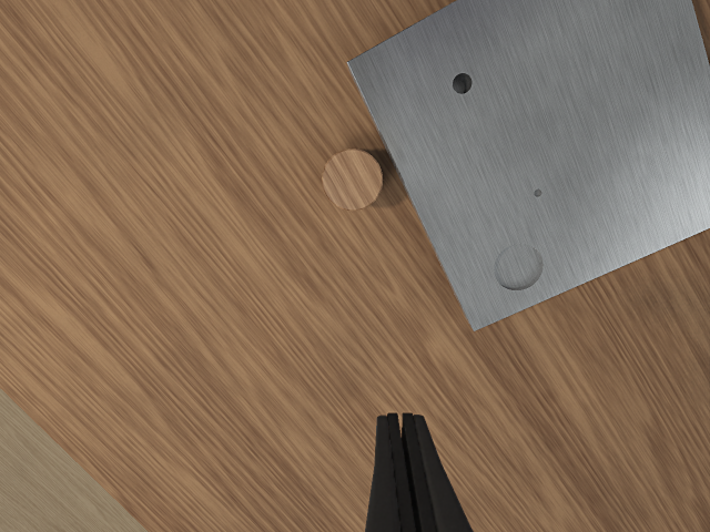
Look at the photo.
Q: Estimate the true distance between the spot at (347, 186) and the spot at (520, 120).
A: about 0.098 m
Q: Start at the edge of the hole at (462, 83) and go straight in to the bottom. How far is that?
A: about 0.016 m
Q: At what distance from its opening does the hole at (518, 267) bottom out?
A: about 0.005 m
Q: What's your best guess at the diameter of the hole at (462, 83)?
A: about 0.010 m
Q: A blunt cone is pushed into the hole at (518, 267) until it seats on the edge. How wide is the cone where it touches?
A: about 0.028 m
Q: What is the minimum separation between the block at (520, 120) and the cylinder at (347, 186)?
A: about 0.008 m
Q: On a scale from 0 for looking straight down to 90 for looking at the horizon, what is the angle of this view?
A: about 15 degrees
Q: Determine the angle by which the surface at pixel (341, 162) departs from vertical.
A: about 90 degrees
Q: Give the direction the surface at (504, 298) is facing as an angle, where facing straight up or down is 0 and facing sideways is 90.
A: about 0 degrees
